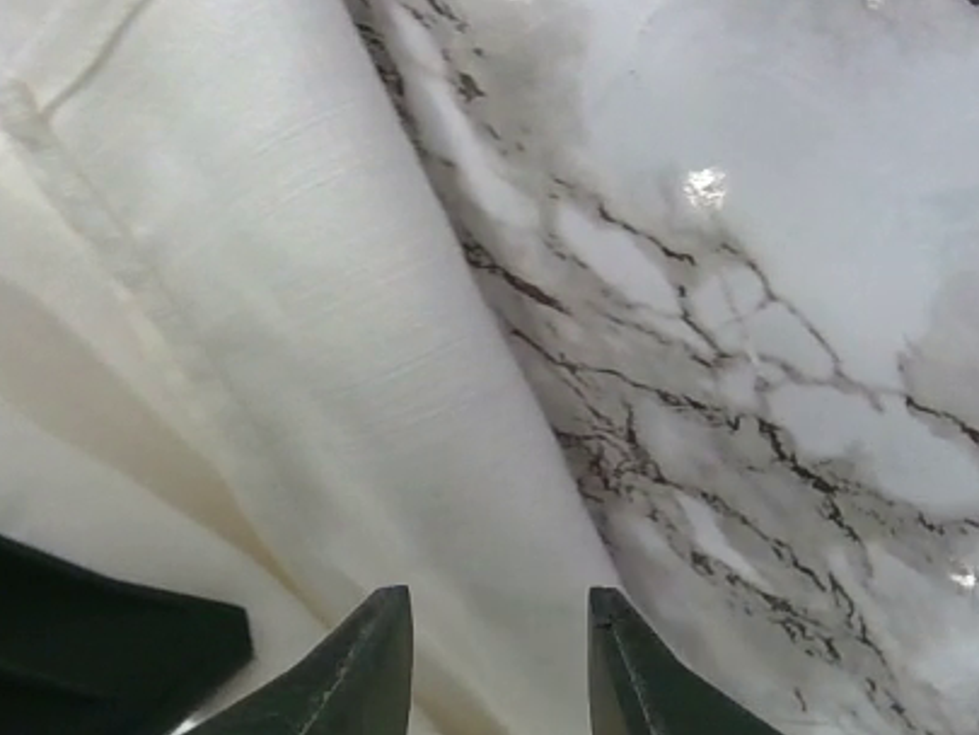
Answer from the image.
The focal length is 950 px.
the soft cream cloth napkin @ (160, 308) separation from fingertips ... 3.3 in
